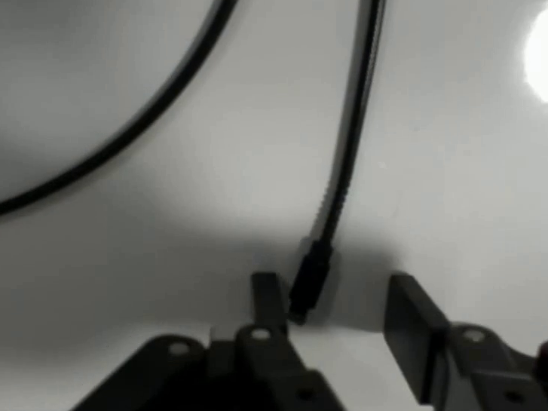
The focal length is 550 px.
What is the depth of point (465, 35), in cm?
14.3
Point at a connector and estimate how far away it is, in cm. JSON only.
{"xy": [315, 264], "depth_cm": 16.0}
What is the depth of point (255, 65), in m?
0.144
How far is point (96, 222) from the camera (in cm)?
16.0
